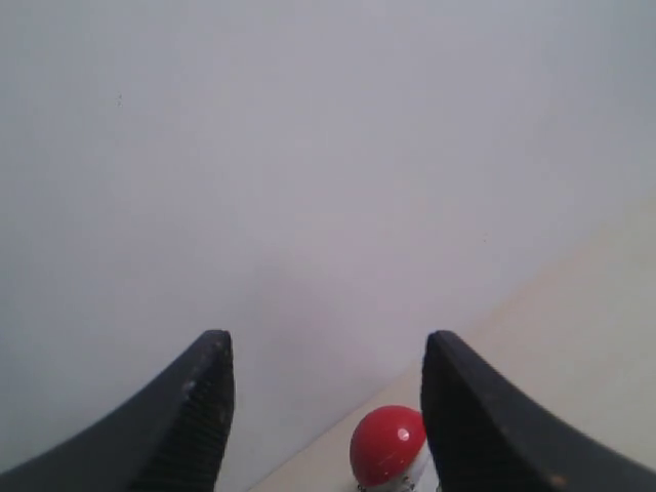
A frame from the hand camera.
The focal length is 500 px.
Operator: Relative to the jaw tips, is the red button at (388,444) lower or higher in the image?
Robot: lower
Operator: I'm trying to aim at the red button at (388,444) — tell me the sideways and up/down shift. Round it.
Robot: right: 6 centimeters and down: 27 centimeters
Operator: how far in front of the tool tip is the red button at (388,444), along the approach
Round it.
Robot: roughly 26 centimeters
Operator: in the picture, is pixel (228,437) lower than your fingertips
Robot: yes
